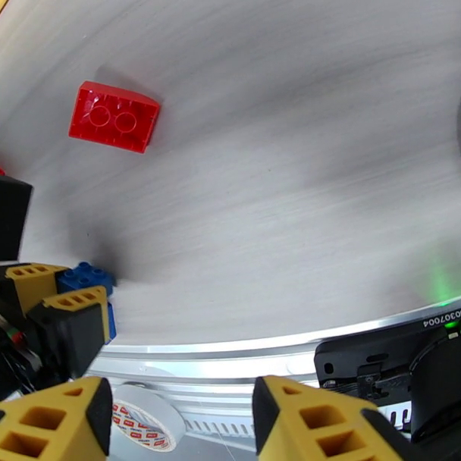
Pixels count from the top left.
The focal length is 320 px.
<question>Is the Euclidean distance from the gripper fingertips to the red lego at [112, 116] at most 9cm?
(a) No (b) Yes</question>
<answer>a</answer>
<question>Is the blue lego at [85, 276] more than 30cm distant from the gripper fingertips along a straight line?
(a) No (b) Yes</question>
<answer>a</answer>
<question>Against the tape roll at [142, 424], is the red lego at [112, 116] farther from or nearer to the camera? Choose farther or closer.
(a) farther (b) closer</question>
<answer>b</answer>
<question>Should the gripper be moved down or up in the picture so that it moves toward the tape roll at [142, 424]?
(a) up (b) down</question>
<answer>b</answer>
<question>right or left: gripper position relative to the tape roll at [142, 424] in the photo?
(a) left (b) right</question>
<answer>b</answer>
